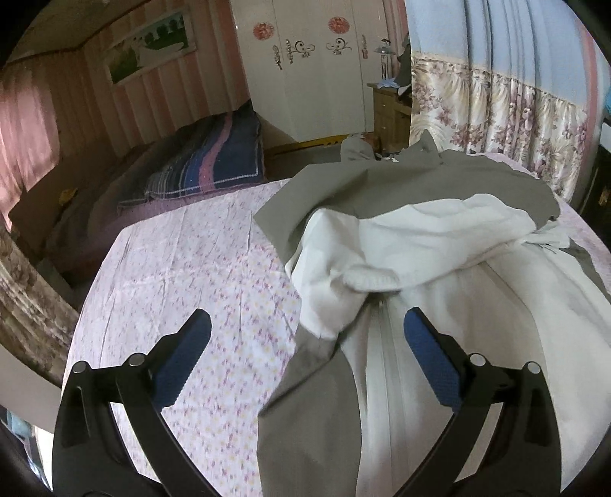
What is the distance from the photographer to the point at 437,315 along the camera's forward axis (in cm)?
17.3

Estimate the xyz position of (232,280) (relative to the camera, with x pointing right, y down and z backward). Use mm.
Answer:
(-88, 42, -276)

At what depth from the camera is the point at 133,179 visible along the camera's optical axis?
4.241ft

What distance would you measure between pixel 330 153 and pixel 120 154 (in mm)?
2925

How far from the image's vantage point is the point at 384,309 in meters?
0.198

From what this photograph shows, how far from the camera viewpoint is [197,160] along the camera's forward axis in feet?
3.996

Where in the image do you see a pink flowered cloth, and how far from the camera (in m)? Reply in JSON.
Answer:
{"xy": [183, 245], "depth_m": 0.340}

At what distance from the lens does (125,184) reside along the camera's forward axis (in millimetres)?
1267

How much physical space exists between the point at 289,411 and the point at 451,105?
0.610m

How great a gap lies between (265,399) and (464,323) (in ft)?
0.593

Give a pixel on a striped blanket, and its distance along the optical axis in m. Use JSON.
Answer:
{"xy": [214, 161], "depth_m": 1.156}

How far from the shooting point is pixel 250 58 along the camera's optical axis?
1725 millimetres

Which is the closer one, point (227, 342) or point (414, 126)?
point (227, 342)

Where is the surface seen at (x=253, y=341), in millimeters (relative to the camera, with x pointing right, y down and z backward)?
(-51, 94, -214)

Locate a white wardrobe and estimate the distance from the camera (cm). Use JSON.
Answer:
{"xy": [313, 77], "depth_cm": 195.7}

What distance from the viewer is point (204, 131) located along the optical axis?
72.22 inches

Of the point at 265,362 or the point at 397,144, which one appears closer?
the point at 265,362

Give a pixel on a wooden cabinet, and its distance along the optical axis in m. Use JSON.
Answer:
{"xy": [390, 107], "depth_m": 1.516}

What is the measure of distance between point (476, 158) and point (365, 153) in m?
0.234

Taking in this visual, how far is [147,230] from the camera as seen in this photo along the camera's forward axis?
39.8 cm

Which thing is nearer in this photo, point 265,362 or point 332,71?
point 265,362
